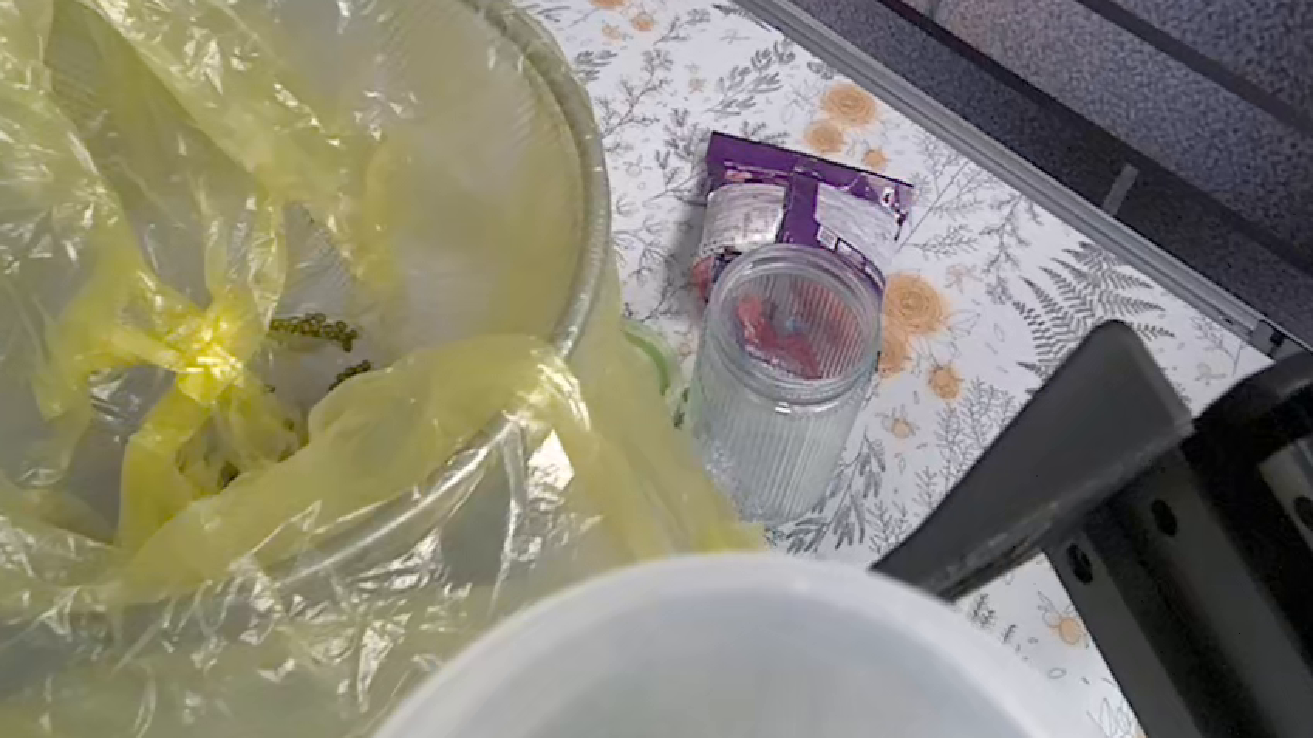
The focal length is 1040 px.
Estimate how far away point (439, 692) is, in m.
0.083
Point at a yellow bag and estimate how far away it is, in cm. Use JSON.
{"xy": [2, 379], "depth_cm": 30.8}
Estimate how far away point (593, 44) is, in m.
0.753
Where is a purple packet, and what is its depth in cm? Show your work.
Position in the image: (795, 200)
Endpoints: (704, 213), (898, 239)
Apparent size = sqrt((898 - 704)^2 + (239 - 213)^2) = 196 px
Actual size: about 12.7 cm
Distance = focal length * actual size / apparent size = 1040 * 12.7 / 196 = 67.4 cm
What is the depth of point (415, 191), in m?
0.371
